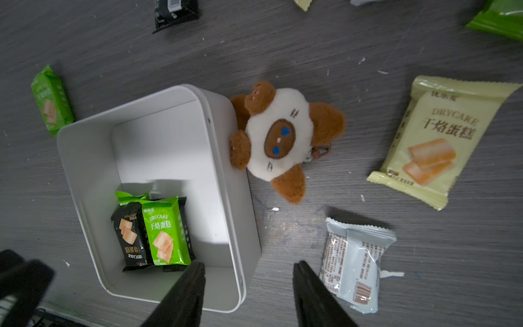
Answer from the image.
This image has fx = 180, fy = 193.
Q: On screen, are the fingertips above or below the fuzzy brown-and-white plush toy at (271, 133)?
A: below
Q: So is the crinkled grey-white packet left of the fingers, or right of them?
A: right
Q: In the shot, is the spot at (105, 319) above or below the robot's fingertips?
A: below
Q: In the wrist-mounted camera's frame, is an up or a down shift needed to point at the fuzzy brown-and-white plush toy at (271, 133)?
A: up
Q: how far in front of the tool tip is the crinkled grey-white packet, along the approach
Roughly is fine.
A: roughly 5 cm
